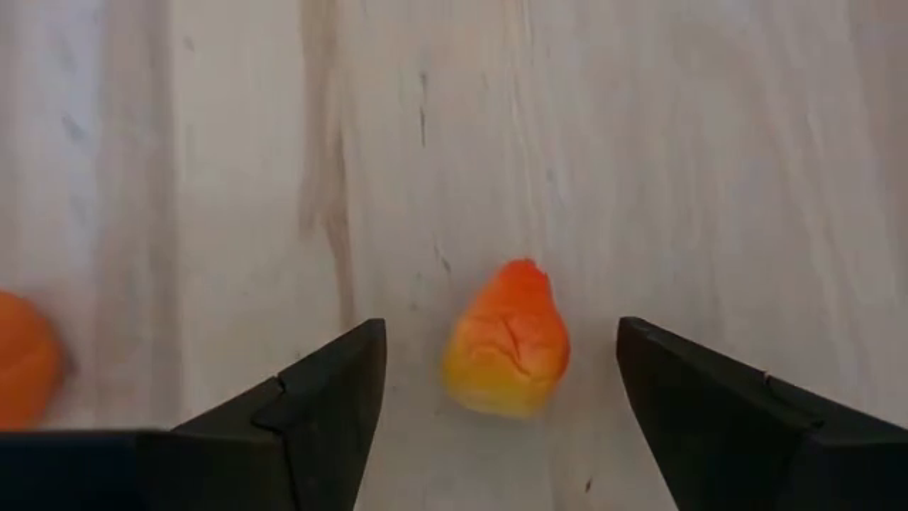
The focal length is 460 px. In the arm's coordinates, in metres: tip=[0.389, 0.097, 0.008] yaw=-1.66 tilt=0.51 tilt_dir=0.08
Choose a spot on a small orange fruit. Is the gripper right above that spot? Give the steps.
Small orange fruit: at (508, 347)
Spot straight below the gripper: (500, 333)
Gap right in the image ≈ 0.001 m
Gap up in the image ≈ -0.002 m
Image right, in the arm's axes = (cos(yaw), sin(yaw)) = (cos(-1.66), sin(-1.66)) = (-0.089, -0.996)
Image up, in the arm's axes = (-sin(yaw), cos(yaw)) = (0.996, -0.089)
Move = gap right × image right + gap up × image up = 0.001 × (-0.089, -0.996) + (-0.002) × (0.996, -0.089) = (-0.002, -0.001) m
New position = tip + move = (0.389, 0.097) + (-0.002, -0.001) = (0.387, 0.096) m
Length of the move = √((-0.002)² + (-0.001)²) = 0.002 m
Lined up (within 0.02 m)? 0.002 < 0.02, so yes
